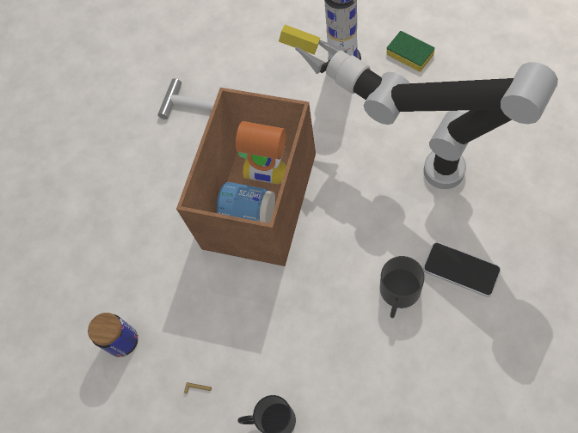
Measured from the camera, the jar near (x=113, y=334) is one hundred twenty-nine centimetres away.
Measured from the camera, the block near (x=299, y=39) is one hundred thirty-four centimetres away.
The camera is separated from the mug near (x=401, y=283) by one hundred thirty-eight centimetres.
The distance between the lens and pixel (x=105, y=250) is one hundred forty-nine centimetres.
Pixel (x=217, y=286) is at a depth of one hundred forty-three centimetres.
